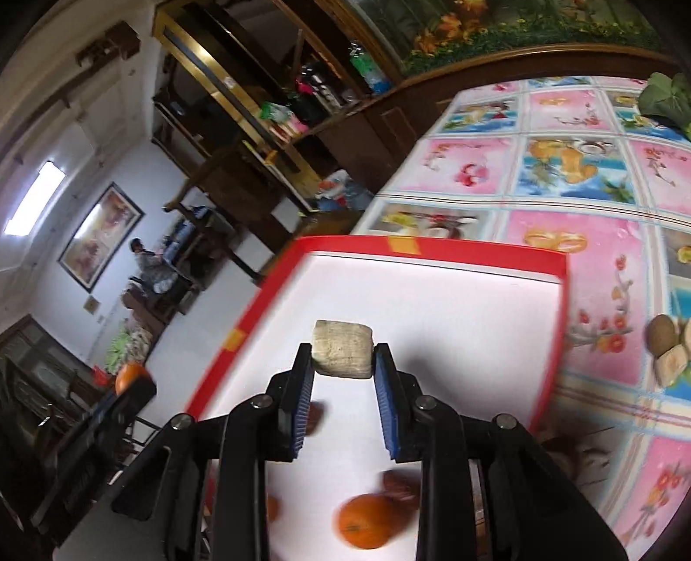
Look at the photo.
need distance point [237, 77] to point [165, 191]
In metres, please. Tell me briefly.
3.44 metres or so.

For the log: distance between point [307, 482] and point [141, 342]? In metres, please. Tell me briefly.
I'd say 4.51 metres.

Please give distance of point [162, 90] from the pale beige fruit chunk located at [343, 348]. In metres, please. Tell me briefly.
Roughly 3.98 metres.

